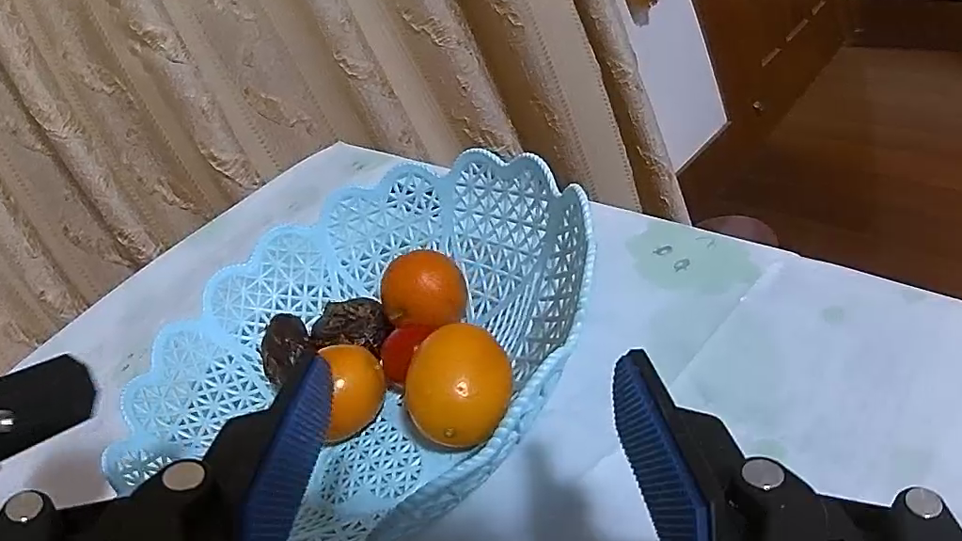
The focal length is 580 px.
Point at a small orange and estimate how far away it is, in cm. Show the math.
Location: (424, 290)
Edges: (381, 285), (467, 290)
Size in the image = √((467 − 381)² + (290 − 285)²) = 86 px
True size ≈ 3.6 cm
Depth = focal length × true size ÷ size in the image = 580 × 3.6 ÷ 86 = 24.3 cm
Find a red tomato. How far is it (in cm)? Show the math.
Location: (392, 358)
Edges: (385, 376), (415, 325)
Size in the image = √((415 − 385)² + (376 − 325)²) = 59 px
True size ≈ 2.4 cm
Depth = focal length × true size ÷ size in the image = 580 × 2.4 ÷ 59 = 23.6 cm
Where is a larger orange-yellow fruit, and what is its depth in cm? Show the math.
Location: (461, 371)
Edges: (428, 437), (488, 332)
Size in the image = √((488 − 428)² + (437 − 332)²) = 121 px
True size ≈ 4.1 cm
Depth = focal length × true size ÷ size in the image = 580 × 4.1 ÷ 121 = 19.7 cm
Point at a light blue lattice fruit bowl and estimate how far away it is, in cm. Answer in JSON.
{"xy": [518, 234], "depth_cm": 24.3}
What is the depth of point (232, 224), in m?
0.52
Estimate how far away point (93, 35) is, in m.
0.64
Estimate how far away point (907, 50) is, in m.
1.62
